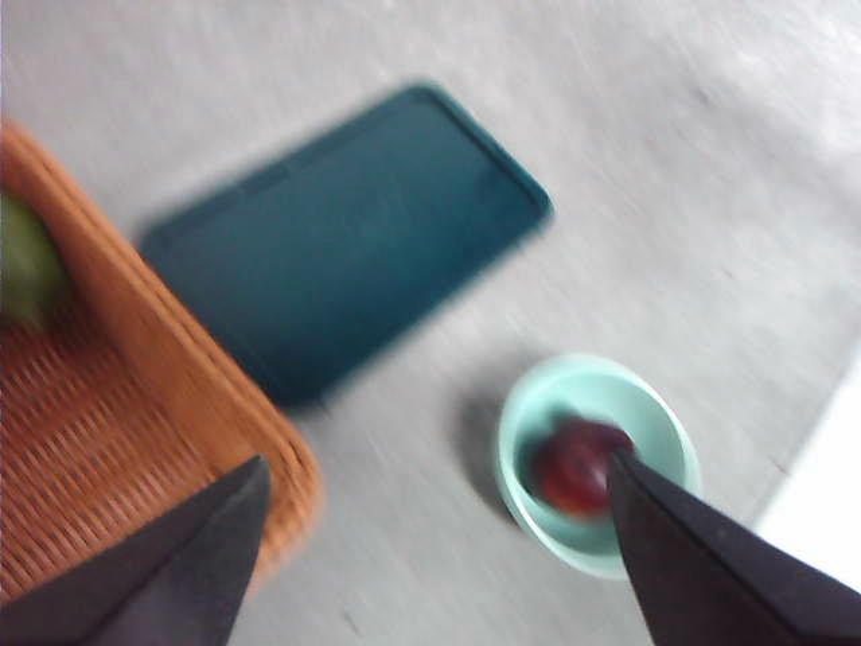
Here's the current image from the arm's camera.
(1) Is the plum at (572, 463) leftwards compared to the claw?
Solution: no
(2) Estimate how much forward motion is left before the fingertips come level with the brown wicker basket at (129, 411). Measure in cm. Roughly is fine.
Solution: 19 centimeters
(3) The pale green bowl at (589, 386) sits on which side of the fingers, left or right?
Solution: right
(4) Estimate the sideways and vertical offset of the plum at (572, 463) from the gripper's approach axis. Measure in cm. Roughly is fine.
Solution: right: 7 centimeters, down: 12 centimeters
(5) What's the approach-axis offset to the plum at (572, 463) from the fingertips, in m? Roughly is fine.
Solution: 0.19 meters
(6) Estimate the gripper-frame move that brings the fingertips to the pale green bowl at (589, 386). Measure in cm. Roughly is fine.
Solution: right: 10 centimeters, down: 11 centimeters, forward: 25 centimeters
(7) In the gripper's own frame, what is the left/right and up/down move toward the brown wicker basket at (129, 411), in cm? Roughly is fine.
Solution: left: 17 centimeters, down: 9 centimeters
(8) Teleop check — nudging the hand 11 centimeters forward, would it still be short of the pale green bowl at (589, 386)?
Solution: yes
